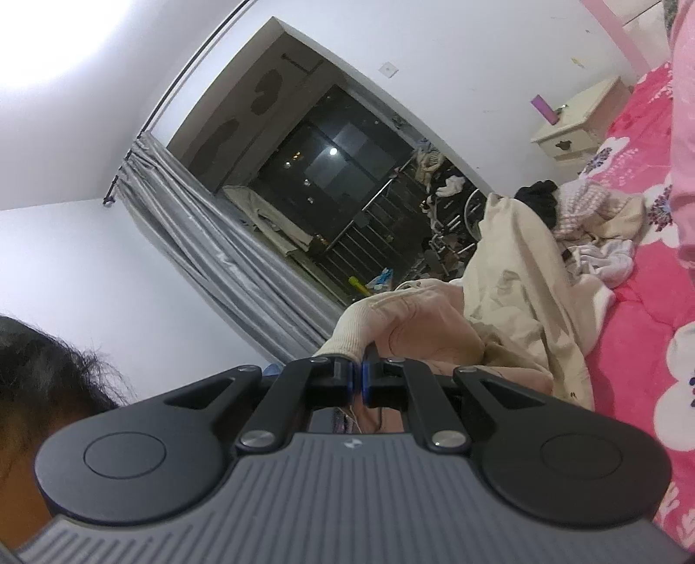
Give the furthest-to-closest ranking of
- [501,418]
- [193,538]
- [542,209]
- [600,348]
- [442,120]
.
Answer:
[442,120] → [542,209] → [600,348] → [501,418] → [193,538]

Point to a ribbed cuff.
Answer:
(361,330)

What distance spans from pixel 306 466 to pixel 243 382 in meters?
0.039

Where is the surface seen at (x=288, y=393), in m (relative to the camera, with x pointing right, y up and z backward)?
(-0.017, -0.028, -0.079)

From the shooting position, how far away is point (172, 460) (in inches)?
1.84

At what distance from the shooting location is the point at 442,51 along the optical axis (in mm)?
1424

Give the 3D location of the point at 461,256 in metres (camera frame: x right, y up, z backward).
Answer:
(0.756, 0.191, -2.192)

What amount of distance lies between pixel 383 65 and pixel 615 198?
1.618 m

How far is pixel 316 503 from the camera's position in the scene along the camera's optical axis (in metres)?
0.043

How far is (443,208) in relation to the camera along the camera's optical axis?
2108 millimetres

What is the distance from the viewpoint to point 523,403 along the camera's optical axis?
72mm

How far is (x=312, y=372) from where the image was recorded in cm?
9.7

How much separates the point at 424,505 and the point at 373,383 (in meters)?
0.055

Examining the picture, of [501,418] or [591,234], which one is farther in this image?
[591,234]

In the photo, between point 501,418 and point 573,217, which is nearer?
point 501,418

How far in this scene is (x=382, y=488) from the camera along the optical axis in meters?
0.046

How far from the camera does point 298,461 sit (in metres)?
0.052

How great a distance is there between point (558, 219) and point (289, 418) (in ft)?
1.861
